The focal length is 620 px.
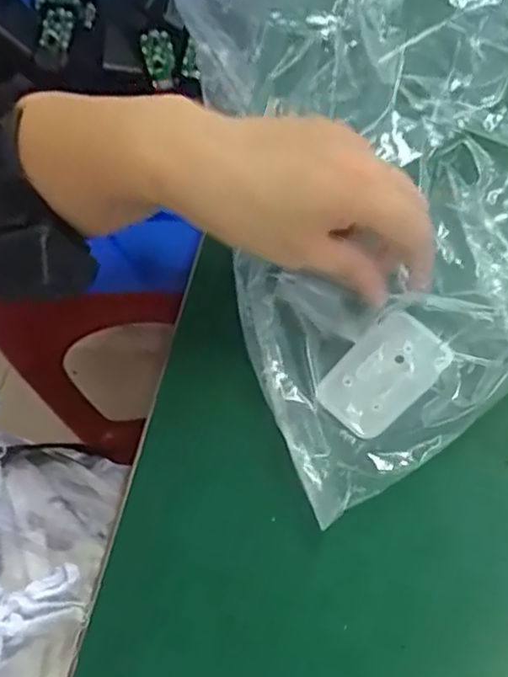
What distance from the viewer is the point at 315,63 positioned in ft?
1.152

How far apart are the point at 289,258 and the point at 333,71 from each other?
0.364ft

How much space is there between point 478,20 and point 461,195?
0.107m

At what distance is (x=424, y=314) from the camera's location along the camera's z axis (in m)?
0.330

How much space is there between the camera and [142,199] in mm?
307

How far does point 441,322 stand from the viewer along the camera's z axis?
326 mm

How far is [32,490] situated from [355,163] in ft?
0.840

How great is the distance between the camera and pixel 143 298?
0.736 meters

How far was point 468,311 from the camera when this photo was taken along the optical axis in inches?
12.85

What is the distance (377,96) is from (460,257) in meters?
0.110

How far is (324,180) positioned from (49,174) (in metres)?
0.126

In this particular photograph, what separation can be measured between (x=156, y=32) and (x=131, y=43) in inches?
1.14

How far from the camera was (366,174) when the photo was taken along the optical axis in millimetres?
277

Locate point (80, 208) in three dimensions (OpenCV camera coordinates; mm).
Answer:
(-74, -54, 323)

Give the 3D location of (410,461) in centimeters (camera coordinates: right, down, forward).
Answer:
(7.4, 5.8, 27.6)

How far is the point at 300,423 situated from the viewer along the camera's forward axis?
12.14 inches

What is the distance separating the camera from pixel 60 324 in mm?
752

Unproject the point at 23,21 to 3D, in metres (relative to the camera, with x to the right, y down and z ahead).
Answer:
(-0.216, -0.302, 0.761)
